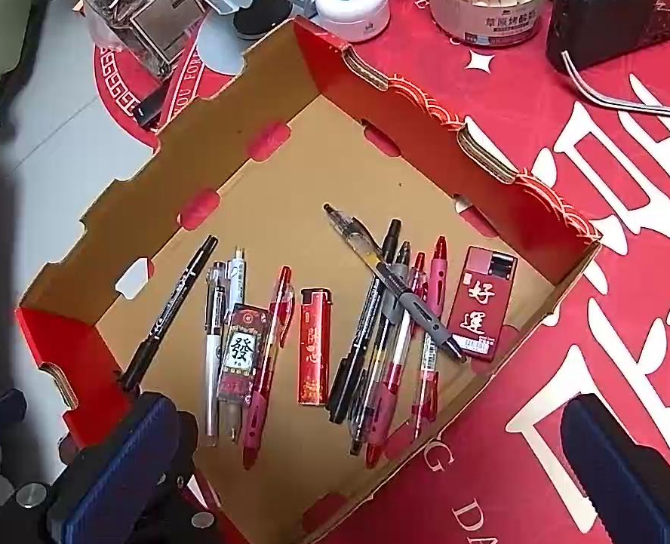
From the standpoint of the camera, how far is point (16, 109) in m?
1.201

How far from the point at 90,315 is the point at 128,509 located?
31.2cm

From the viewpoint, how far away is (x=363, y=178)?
13.20 inches

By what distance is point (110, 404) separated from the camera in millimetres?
296

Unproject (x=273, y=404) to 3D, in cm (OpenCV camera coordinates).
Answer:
(-4.3, 9.0, 30.7)

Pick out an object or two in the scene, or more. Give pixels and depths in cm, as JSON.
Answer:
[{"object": "shallow red cardboard box", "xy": [523, 221], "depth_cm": 24.8}, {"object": "red lighter", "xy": [315, 345], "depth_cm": 30.0}, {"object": "black radio", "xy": [627, 10], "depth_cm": 25.5}, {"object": "black marker", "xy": [167, 313], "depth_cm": 34.3}, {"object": "mahjong-tile charm", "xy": [237, 354], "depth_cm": 30.4}]

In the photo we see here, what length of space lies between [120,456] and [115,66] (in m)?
0.657

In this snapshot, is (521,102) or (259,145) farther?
(259,145)

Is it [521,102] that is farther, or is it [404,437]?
[521,102]

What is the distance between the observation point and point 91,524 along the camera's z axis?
70 mm

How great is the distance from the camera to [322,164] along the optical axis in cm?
34.7

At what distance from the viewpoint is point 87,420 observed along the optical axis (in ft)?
0.853

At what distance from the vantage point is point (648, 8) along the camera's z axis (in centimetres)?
25.6

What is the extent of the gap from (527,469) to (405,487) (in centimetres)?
7.9

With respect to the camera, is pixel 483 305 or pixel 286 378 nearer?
pixel 483 305

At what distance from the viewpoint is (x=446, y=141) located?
0.829 feet

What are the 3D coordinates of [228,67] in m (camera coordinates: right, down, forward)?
(-0.103, -0.192, 0.402)

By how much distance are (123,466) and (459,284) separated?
0.794ft
